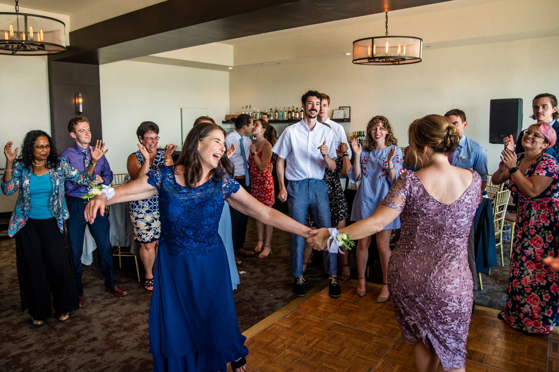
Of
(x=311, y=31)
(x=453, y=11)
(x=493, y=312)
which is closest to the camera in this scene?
(x=493, y=312)

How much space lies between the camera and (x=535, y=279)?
10.8 ft

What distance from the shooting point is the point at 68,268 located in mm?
3746

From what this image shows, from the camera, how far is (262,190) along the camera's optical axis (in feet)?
18.5

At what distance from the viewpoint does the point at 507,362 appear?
9.52 ft

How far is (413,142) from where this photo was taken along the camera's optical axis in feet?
7.29

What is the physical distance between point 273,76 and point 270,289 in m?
7.56

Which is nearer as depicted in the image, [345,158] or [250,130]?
[345,158]

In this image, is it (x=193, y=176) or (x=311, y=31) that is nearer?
(x=193, y=176)

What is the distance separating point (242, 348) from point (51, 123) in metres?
7.06

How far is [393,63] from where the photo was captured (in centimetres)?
587

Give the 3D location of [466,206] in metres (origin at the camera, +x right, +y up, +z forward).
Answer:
(0.91, -0.10, 2.06)

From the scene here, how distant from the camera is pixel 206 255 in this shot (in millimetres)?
2346

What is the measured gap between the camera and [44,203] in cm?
361

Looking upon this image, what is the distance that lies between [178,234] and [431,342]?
1.43 m

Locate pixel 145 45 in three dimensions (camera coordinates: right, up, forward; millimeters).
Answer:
(-2050, 2141, 6480)

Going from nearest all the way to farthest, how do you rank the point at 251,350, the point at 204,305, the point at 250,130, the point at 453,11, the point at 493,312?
the point at 204,305
the point at 251,350
the point at 493,312
the point at 250,130
the point at 453,11

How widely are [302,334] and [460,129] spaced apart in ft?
7.06

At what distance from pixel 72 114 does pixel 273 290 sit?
585 centimetres

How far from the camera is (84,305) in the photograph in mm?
4121

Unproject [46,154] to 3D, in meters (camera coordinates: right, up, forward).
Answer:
(-1.97, 0.27, 3.60)

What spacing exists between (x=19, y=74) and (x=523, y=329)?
27.7ft

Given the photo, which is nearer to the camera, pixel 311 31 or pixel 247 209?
pixel 247 209
